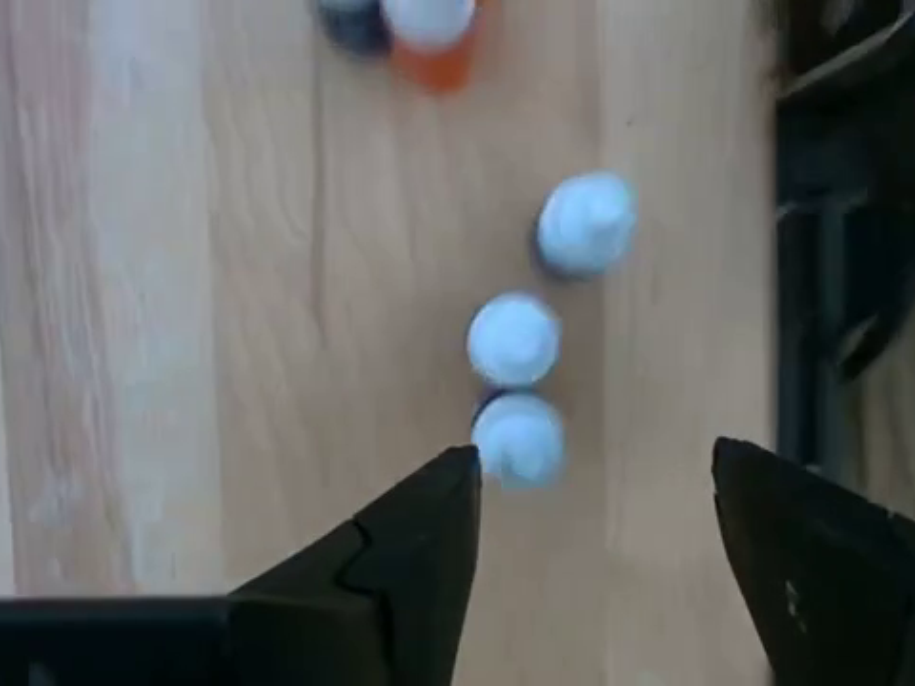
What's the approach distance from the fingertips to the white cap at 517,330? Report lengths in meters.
0.018
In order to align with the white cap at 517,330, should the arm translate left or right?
left
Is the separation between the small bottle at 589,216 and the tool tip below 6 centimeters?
Yes.
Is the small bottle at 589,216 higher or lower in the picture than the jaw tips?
Higher.
